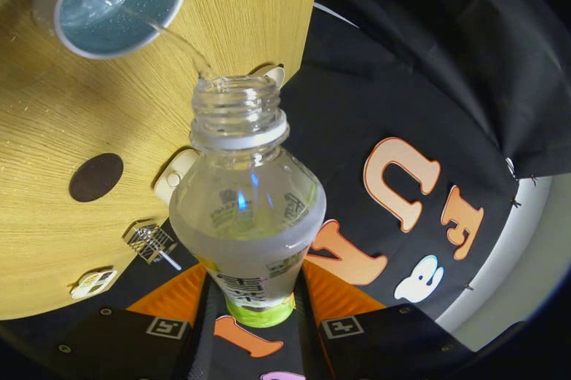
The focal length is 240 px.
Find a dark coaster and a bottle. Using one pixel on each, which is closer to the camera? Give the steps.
Dark coaster: pixel (96, 177), depth ~ 28.2 cm
Bottle: pixel (247, 203), depth ~ 7.5 cm
Depths: 7.5 < 28.2
Answer: bottle
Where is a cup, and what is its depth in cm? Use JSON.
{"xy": [121, 3], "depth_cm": 12.0}
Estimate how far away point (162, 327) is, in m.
0.062
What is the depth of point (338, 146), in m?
0.739
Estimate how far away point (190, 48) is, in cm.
27.3
